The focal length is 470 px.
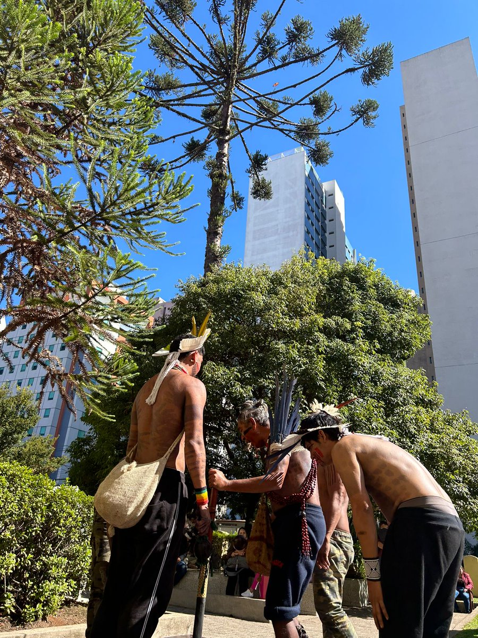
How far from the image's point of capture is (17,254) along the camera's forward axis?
5.63 meters

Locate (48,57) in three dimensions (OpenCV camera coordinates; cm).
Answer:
(-210, -287, 521)

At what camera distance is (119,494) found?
8.08 ft

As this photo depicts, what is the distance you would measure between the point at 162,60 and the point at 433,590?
17.2m

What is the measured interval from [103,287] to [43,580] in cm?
262

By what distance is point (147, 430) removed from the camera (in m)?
2.81

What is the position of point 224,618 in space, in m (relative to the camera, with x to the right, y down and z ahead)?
(-0.21, 4.48, 7.09)

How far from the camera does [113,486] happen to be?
8.24 ft

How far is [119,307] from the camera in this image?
5371 mm

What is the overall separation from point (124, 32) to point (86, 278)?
3.77 metres

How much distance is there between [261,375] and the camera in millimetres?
10297

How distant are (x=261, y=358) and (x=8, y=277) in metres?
6.23

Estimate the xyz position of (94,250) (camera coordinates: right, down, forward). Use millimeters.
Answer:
(-1865, -890, 6117)

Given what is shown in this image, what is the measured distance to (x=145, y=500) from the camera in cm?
245

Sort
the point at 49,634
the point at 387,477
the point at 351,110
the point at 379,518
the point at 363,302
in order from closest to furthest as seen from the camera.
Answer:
the point at 387,477
the point at 49,634
the point at 379,518
the point at 363,302
the point at 351,110

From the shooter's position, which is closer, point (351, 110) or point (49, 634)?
point (49, 634)

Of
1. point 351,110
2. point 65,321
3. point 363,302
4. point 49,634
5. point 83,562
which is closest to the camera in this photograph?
point 49,634

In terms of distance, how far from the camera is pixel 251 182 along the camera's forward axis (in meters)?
17.5

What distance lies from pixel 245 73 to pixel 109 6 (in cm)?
1154

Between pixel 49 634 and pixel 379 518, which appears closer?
pixel 49 634

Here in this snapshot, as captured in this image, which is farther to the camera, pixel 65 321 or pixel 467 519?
pixel 467 519

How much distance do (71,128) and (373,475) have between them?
6118 millimetres

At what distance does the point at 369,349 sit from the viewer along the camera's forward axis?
1198 centimetres
